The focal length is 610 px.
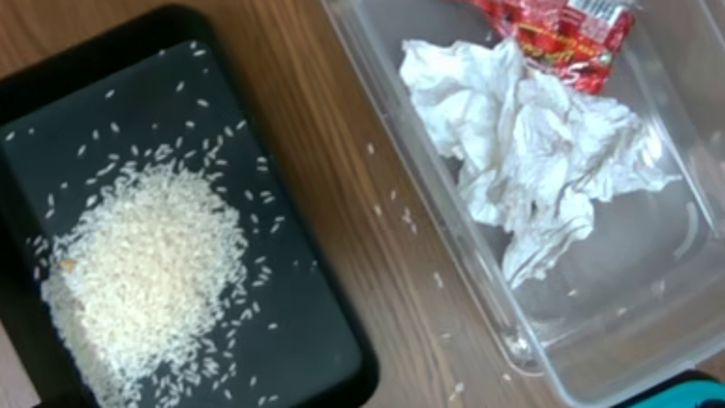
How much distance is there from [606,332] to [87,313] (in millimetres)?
344

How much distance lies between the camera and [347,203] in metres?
0.412

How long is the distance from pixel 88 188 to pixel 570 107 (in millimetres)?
318

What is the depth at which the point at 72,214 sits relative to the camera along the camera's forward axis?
0.403 m

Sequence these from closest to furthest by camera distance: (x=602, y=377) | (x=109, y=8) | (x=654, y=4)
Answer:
(x=602, y=377), (x=654, y=4), (x=109, y=8)

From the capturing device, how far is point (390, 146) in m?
0.415

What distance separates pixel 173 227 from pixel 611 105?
0.301 metres

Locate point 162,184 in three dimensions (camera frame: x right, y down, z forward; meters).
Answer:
(-0.130, -0.013, 0.405)

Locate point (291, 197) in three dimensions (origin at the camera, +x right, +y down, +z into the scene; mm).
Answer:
(-46, -4, 407)

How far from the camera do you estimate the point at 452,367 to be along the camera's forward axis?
41.0 cm

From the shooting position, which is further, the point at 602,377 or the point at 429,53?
the point at 429,53

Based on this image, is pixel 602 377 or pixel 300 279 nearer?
pixel 602 377

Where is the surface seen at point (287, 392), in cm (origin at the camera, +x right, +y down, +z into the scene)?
(-4.9, 12.4, 40.4)

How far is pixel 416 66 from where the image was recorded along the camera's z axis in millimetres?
398

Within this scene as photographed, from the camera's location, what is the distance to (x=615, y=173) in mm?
386

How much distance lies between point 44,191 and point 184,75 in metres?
0.117

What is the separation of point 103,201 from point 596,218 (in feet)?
1.083

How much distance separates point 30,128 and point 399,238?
0.251 meters

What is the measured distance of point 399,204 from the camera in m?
0.413

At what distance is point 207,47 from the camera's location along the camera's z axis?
0.409 meters

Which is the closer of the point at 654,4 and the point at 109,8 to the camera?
the point at 654,4

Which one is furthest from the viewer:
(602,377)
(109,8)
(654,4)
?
(109,8)

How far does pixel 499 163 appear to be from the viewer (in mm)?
374
